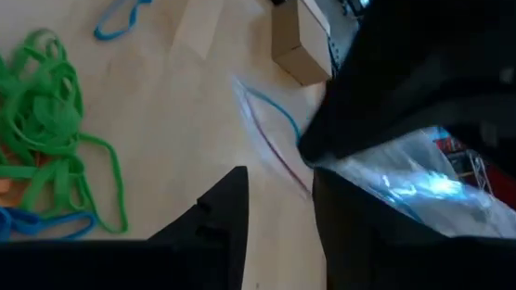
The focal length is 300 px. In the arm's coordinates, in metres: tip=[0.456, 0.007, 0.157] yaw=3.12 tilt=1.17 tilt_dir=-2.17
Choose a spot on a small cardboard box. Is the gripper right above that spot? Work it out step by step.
Small cardboard box: pixel (299, 36)
Spot straight below the gripper: (75, 226)
Gap right in the picture ≈ 0.216 m
Gap up in the picture ≈ 0.302 m
Picture right, in the arm's axes = (cos(yaw), sin(yaw)) = (cos(3.12), sin(3.12)) = (-1.000, 0.022)
Picture up, in the arm's axes = (-sin(yaw), cos(yaw)) = (-0.022, -1.000)
Move = gap right * picture right + gap up * picture up = 0.216 * (-1.000, 0.022) + 0.302 * (-0.022, -1.000) = (-0.223, -0.297) m
Goal = tip + move = (0.456, 0.007) + (-0.223, -0.297) = (0.233, -0.290) m
Distance to move = sqrt((-0.223)^2 + (-0.297)^2) = 0.371 m
Lined up (within 0.02 m)? 0.371 >= 0.02, so no
